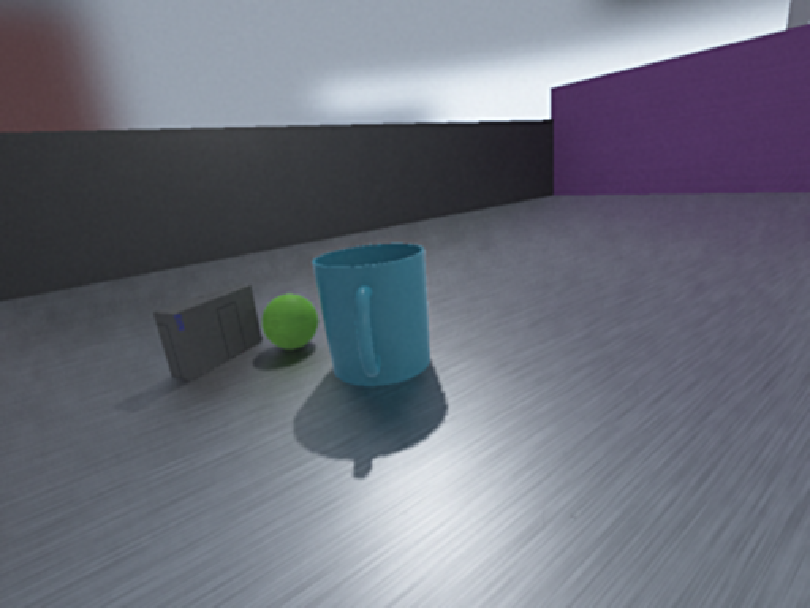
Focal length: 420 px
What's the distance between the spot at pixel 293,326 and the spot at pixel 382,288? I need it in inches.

5.2 inches.

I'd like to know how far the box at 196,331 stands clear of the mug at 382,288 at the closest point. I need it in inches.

4.4 inches.

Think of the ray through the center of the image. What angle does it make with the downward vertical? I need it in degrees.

72 deg.

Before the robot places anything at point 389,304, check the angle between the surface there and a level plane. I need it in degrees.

88 deg.

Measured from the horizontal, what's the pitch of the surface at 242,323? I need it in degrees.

90 deg.

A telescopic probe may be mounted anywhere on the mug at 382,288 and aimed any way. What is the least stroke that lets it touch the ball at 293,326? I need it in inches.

1.4 inches.

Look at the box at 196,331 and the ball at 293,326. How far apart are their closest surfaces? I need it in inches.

0.8 inches.

